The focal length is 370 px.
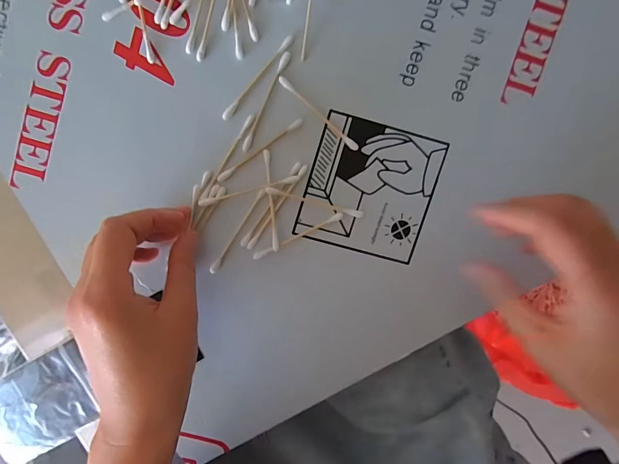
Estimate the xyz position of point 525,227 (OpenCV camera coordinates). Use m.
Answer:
(0.116, -0.002, 0.202)

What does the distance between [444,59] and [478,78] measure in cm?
2.7

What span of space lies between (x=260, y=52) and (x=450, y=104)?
5.45 inches

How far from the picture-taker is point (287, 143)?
0.852ft

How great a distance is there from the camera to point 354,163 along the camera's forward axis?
0.27 m

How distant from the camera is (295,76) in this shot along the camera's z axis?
25.6 cm

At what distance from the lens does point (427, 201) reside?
272 millimetres

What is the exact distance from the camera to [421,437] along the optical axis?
0.924 ft

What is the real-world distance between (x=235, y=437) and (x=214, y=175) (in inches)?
8.00

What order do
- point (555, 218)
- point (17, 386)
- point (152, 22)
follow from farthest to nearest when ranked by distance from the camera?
point (17, 386) > point (152, 22) > point (555, 218)

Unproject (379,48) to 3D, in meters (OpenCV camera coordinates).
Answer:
(0.048, -0.127, 0.257)

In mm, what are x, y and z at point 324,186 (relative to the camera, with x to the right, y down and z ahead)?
(11, -33, 267)

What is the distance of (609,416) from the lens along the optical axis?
19.9cm

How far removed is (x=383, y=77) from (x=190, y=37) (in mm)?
135

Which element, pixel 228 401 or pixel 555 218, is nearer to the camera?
pixel 555 218

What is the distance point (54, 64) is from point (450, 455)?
1.304ft

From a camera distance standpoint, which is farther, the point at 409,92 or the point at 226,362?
the point at 226,362

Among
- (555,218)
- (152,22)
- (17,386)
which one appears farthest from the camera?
(17,386)

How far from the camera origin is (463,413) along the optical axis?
0.28m

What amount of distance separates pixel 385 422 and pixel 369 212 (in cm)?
17.4

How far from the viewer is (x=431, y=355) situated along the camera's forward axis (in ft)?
1.00

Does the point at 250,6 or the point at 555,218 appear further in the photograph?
the point at 250,6

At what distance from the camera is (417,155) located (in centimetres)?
26.8
